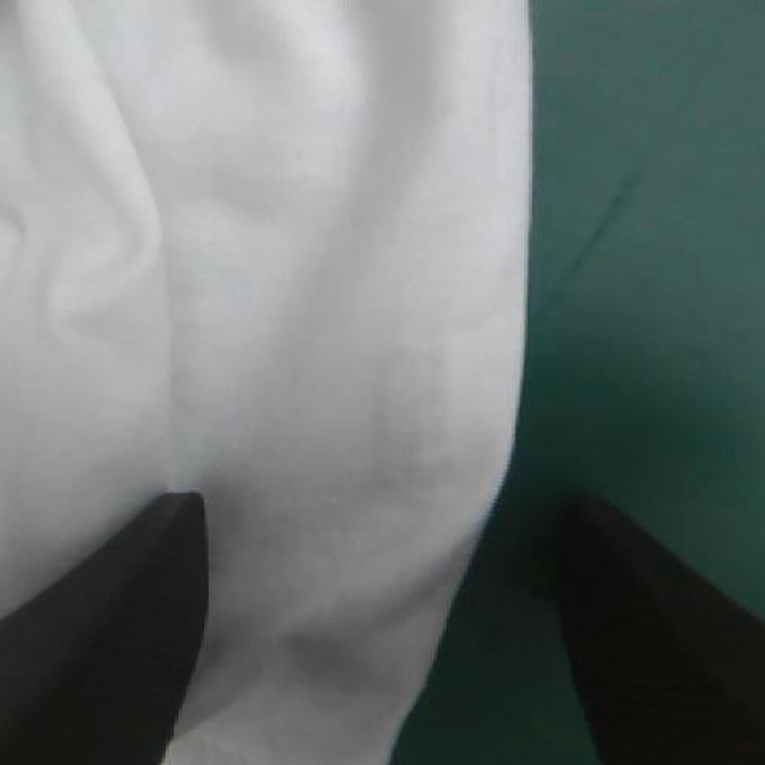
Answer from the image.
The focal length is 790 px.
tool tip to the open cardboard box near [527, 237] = not found
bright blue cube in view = no
